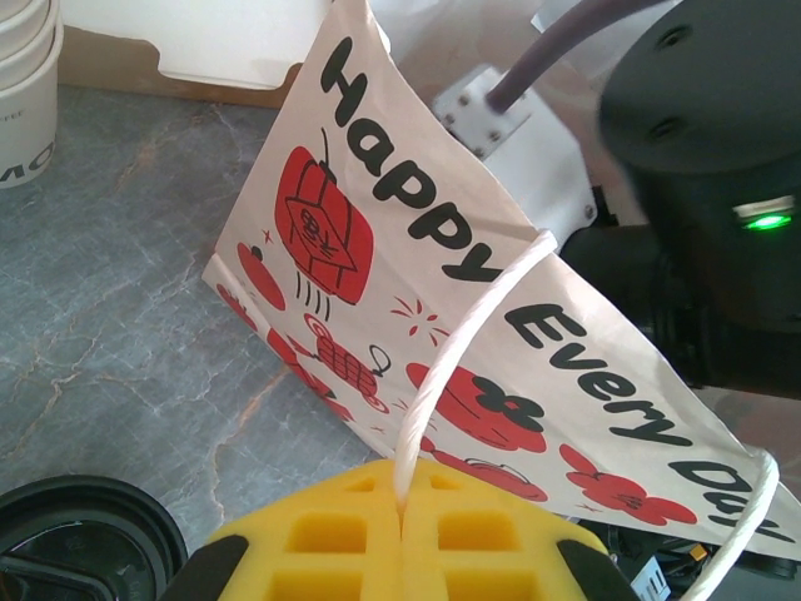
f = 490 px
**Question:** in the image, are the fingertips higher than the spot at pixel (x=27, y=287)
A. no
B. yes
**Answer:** A

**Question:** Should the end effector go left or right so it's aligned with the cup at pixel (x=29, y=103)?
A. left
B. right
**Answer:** A

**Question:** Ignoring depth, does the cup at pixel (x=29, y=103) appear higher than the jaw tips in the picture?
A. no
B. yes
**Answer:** B

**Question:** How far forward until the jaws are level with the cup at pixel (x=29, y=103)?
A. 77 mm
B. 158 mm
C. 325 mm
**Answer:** B

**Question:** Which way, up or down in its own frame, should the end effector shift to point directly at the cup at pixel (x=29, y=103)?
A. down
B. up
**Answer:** B

